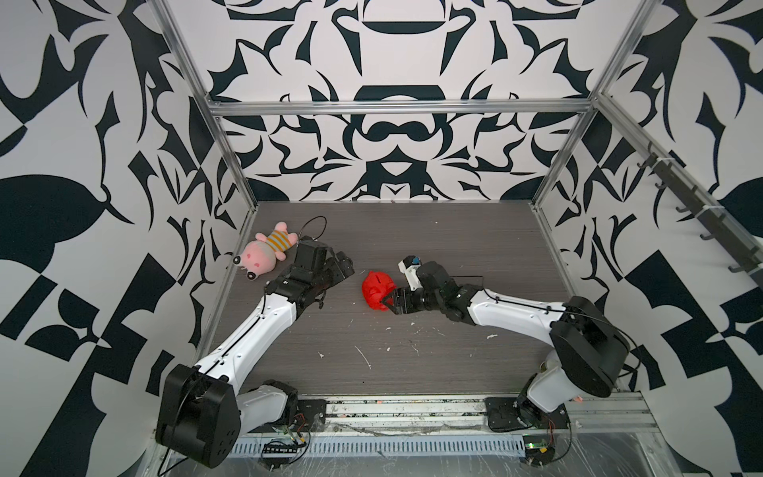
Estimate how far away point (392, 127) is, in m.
1.021
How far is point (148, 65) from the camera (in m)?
0.767
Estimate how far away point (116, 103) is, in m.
0.634
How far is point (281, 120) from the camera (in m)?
0.995
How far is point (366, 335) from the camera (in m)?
0.886
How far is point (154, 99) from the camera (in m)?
0.746
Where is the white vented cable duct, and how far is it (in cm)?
(318, 446), 71.6 cm
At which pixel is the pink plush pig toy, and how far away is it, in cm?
(258, 256), 96.8 cm
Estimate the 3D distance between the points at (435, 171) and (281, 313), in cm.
83.0
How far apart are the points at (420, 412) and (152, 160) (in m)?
0.917
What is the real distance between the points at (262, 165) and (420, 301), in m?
0.788
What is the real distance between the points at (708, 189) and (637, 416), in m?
0.569
